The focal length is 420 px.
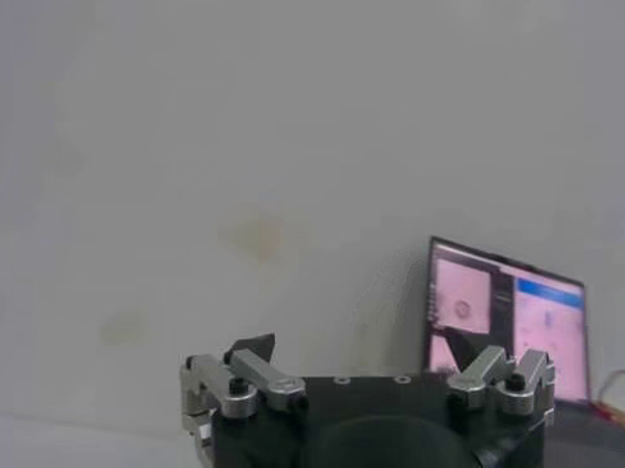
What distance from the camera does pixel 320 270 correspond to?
27.75 inches

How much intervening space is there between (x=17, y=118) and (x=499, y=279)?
30.82 inches

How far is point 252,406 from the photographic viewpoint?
0.15 metres

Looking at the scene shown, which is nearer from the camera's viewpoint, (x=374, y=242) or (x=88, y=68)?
(x=88, y=68)

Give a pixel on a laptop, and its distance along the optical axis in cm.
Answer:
(508,316), 72.9 cm

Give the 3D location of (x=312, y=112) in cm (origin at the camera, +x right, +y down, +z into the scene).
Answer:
(0.1, -20.0, 69.9)

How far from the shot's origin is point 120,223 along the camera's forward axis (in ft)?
2.05

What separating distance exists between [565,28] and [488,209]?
0.42 meters

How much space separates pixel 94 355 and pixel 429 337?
49.7 centimetres

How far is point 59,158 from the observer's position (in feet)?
1.97

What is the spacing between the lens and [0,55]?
1.882 ft

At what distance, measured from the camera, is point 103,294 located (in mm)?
620

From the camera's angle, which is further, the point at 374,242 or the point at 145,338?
the point at 374,242

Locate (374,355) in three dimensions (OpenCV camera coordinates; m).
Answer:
(0.110, 0.213, 0.731)

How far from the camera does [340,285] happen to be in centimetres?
71.5

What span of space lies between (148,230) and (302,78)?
1.116ft

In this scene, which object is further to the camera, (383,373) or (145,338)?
(383,373)

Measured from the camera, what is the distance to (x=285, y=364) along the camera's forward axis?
0.69m
